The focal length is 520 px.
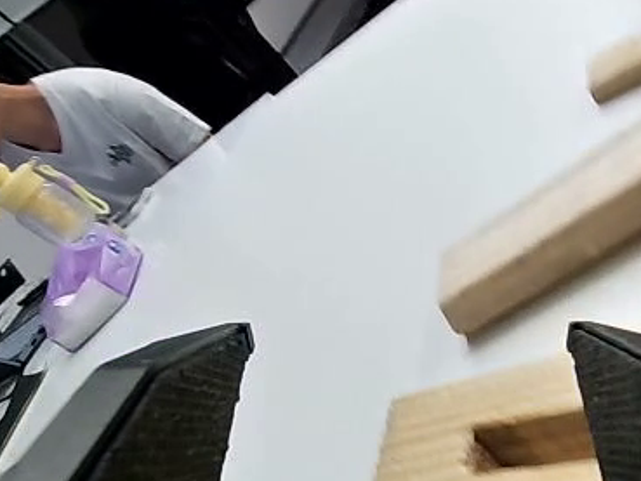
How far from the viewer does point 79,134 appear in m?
1.119

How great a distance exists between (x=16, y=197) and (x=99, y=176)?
397mm

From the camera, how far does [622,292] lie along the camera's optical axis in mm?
152

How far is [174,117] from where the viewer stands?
112.7 cm

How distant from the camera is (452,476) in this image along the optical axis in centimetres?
12.4

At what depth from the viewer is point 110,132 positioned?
1120mm

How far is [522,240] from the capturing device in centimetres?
17.3

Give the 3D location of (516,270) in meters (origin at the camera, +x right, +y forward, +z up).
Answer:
(0.067, 0.173, -0.010)

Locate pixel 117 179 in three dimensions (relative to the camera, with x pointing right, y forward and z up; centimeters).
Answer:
(-40.4, 115.5, 11.7)

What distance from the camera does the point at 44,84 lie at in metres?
1.114

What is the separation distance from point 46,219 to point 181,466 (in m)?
0.788

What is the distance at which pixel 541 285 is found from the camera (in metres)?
0.175

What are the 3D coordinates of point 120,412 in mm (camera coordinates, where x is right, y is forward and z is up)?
(-23, 64, -20)

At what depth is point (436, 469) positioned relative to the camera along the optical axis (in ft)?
0.423

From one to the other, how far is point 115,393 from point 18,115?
1.170m
